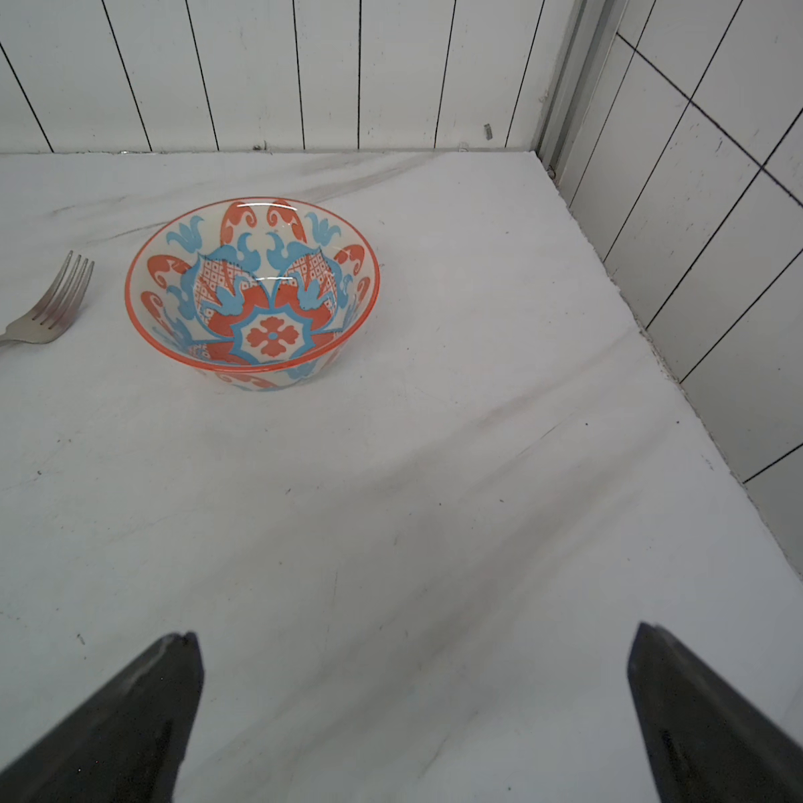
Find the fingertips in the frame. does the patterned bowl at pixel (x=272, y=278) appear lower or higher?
higher

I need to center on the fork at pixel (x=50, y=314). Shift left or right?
left

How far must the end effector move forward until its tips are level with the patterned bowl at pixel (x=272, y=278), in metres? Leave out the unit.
0.221

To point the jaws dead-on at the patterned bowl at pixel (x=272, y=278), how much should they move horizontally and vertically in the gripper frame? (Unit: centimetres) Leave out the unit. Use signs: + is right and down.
[-9.0, -2.6]

